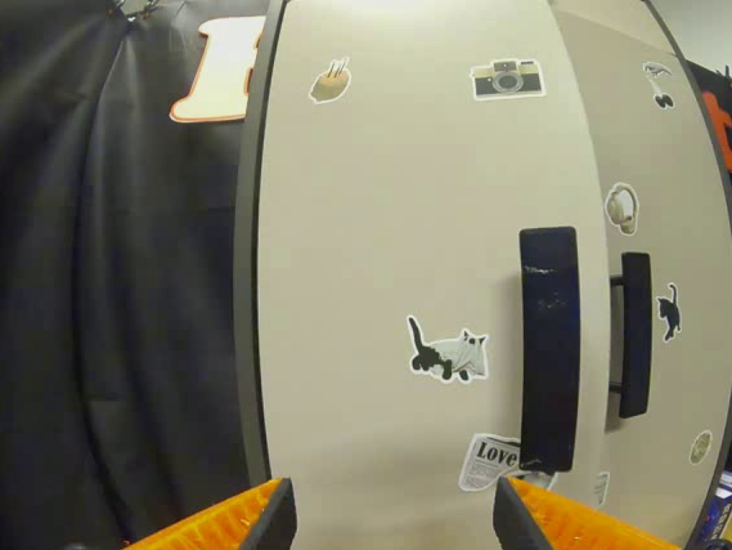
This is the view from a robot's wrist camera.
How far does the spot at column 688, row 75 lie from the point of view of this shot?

0.332 m

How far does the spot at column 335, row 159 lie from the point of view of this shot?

0.289 m

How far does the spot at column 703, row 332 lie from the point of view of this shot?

0.297 m

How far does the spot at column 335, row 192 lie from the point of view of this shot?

0.286 m

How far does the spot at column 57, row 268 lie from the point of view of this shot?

0.528 m

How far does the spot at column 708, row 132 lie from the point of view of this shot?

0.323 m

